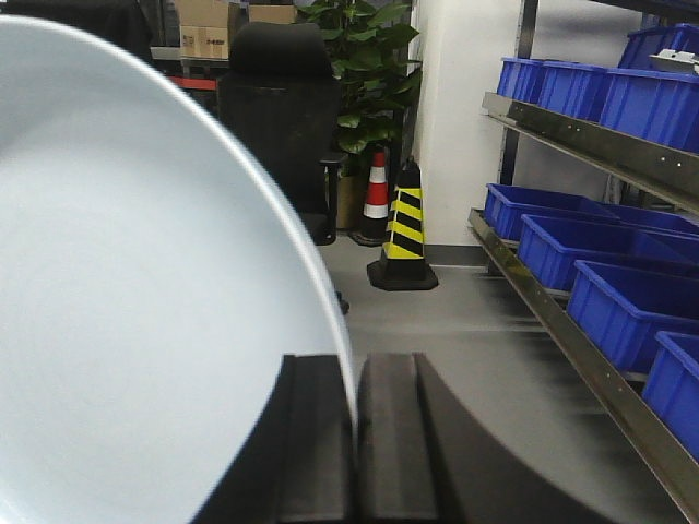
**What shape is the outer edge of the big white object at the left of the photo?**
Its outer edge is a smooth, rounded curve.

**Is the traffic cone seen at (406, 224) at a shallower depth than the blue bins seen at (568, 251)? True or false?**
False

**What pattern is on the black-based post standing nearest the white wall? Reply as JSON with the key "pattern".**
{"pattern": "yellow and black diagonal stripes"}

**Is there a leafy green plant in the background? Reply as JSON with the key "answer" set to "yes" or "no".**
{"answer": "yes"}

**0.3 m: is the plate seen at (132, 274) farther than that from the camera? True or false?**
False

